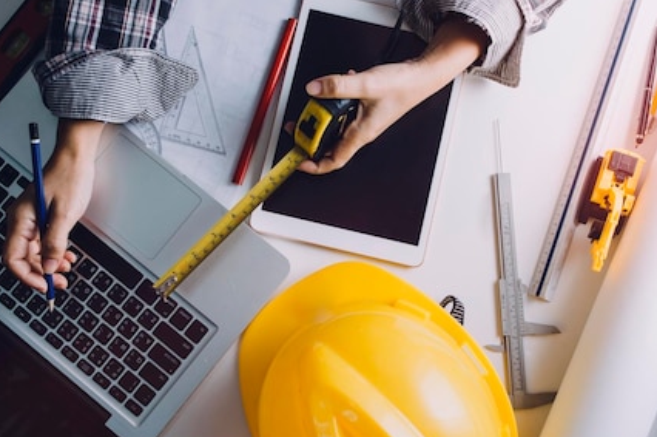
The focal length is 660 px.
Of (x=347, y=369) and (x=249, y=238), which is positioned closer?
(x=347, y=369)

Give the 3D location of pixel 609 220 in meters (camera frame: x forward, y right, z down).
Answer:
(0.67, 0.28, 0.00)

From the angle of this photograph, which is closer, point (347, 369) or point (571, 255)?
point (347, 369)

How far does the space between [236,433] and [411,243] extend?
10.6 inches

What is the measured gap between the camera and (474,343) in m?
0.69

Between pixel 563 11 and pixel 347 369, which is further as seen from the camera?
pixel 563 11

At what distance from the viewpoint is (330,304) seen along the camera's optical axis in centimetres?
71

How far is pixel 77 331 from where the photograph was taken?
703mm

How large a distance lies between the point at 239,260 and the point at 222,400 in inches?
5.7

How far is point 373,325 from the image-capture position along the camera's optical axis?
0.60m

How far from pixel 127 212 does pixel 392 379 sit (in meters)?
0.34

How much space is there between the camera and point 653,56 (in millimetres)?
718

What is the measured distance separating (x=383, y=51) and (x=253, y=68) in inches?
5.7

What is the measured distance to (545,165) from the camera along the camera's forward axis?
72 cm

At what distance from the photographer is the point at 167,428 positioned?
2.29 feet

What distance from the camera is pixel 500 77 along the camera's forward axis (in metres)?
0.72

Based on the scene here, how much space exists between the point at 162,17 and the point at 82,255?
27 cm

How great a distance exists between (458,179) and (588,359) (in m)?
0.22

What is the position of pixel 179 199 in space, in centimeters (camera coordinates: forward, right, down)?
(71, -16, -2)

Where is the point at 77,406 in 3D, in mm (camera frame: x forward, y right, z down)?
(689, -254, 190)

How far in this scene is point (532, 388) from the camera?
2.28 ft
